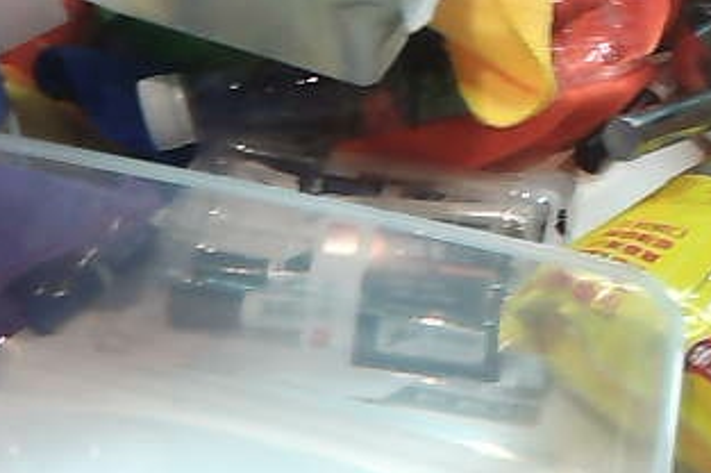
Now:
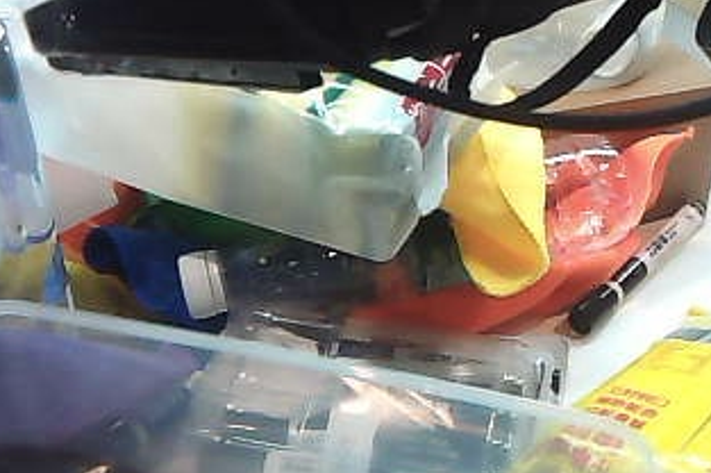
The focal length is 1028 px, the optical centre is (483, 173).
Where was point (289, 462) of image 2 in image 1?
[269, 306]
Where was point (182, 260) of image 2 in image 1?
[142, 84]
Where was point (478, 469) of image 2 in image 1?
[476, 315]
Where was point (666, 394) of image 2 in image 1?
[683, 225]
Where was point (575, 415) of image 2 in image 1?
[581, 257]
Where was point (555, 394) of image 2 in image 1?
[560, 235]
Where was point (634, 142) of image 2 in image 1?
out of view
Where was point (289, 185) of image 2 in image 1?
out of view
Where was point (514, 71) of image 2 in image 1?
out of view
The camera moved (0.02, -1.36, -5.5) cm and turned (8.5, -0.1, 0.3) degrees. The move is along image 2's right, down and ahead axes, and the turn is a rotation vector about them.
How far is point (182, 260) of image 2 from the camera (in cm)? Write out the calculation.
Match in image 1: (142, 84)
Lens distortion: small
Corrected for the turn = (142, 84) rotated by (-8.5, 0.1, -0.3) degrees = (145, 239)
Disparity in x = 145 − 182 = -37 px
Pixels from centre = 145 − 483 = -338 px
Depth = (focal length × move right − pixels from centre × move ahead) ÷ disparity = (1028 × 0.02 − (-338) × (-5.5)) ÷ (-37) = (20.56 − 1859) ÷ (-37) = -1838.44 ÷ (-37) = 49.7 cm
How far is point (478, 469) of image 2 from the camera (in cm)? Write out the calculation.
Match in image 1: (476, 315)
Lens distortion: small
Corrected for the turn = (476, 315) rotated by (-8.5, 0.1, -0.3) degrees = (479, 475)
Disparity in y = 475 − 469 = 6 px, too small to triangulate
Depth by eye ≈ 40.5 cm
